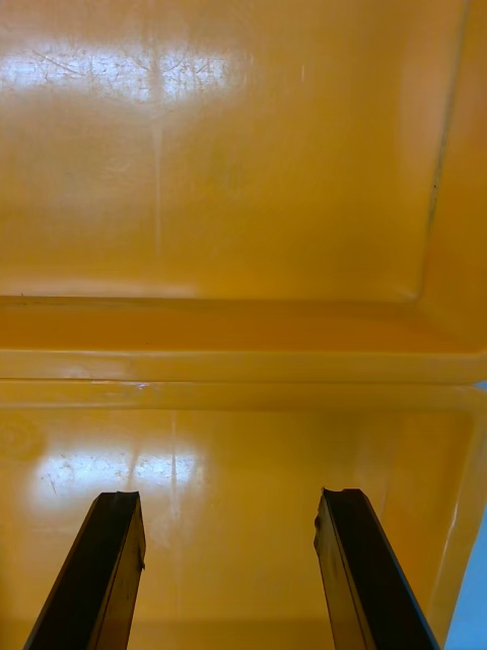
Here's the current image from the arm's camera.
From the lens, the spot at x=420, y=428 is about 24 centimetres away.
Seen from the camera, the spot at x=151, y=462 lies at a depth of 27 centimetres.
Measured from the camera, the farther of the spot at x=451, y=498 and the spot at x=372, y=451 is the spot at x=372, y=451.
